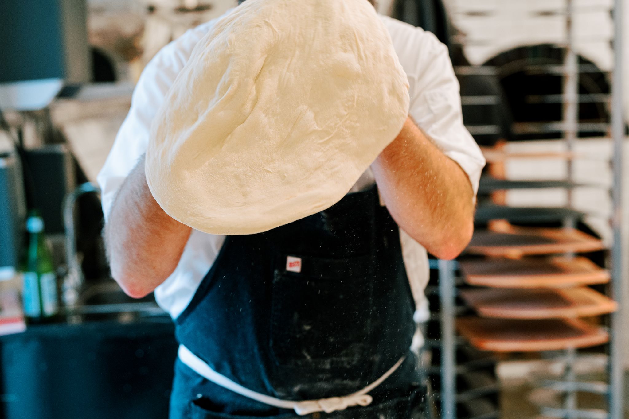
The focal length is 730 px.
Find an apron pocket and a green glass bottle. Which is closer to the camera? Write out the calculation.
Apron pocket: at (321, 312), depth ≈ 95.9 cm
Green glass bottle: at (38, 274), depth ≈ 210.8 cm
Compare the depths: 95.9 < 210.8
Closer: apron pocket
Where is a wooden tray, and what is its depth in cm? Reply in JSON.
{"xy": [538, 303], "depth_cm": 198.1}
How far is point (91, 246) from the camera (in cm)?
254.4
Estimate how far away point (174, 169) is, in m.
0.745
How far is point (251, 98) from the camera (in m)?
0.740
